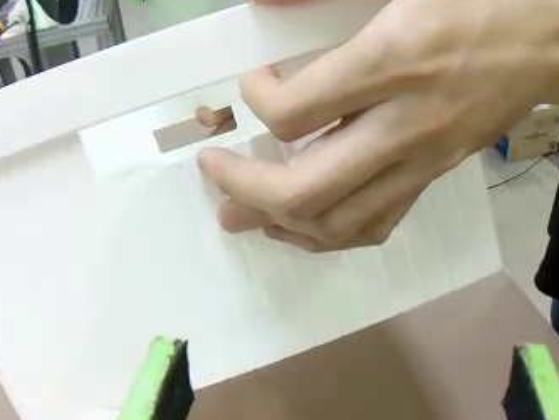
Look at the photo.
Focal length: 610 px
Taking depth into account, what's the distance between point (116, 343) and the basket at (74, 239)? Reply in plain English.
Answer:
That's roughly 53 mm.
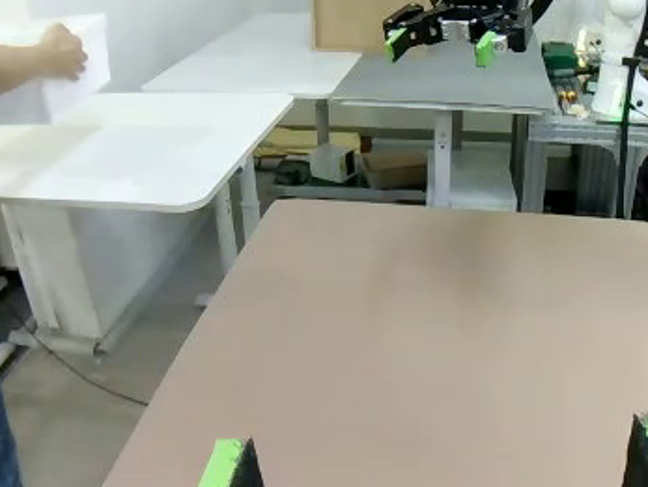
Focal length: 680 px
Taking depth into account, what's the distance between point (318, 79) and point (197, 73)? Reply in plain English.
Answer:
That's roughly 458 mm.
